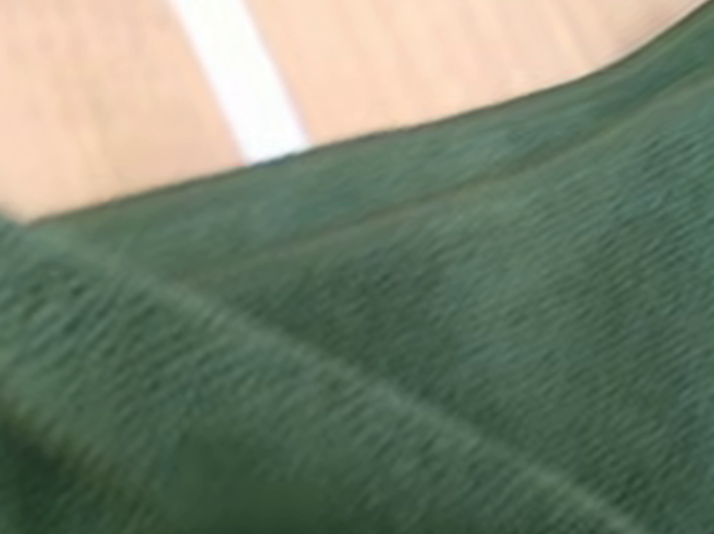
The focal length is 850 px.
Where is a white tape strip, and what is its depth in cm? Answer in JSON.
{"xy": [220, 36], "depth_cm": 16.3}
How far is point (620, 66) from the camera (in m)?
0.19
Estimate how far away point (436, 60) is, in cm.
17.6
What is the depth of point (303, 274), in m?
0.15
